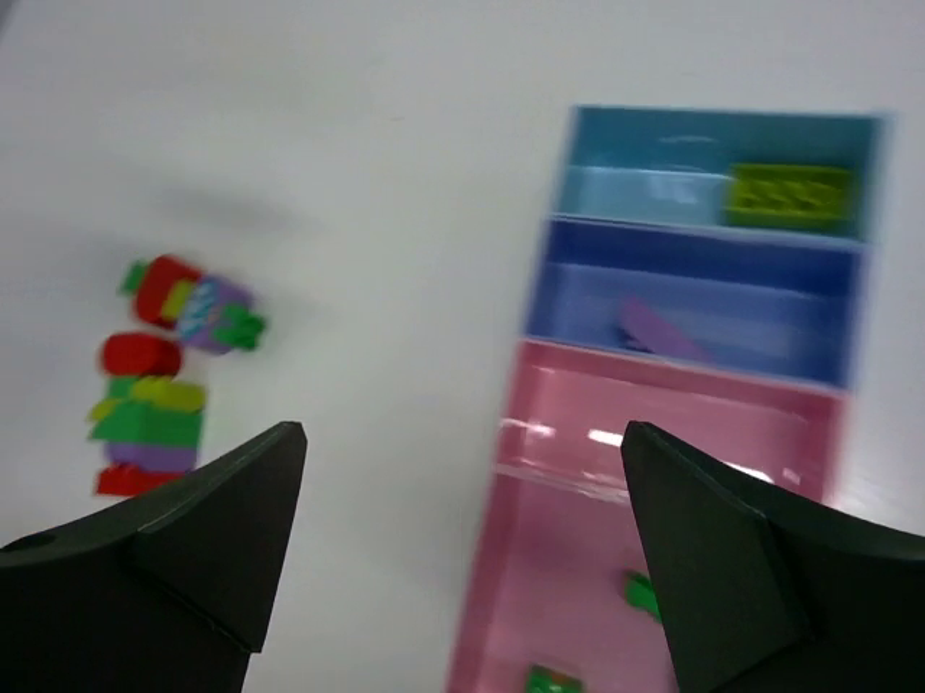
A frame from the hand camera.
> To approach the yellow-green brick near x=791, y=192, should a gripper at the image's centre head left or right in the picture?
right
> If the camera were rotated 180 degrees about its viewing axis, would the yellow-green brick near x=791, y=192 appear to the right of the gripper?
no
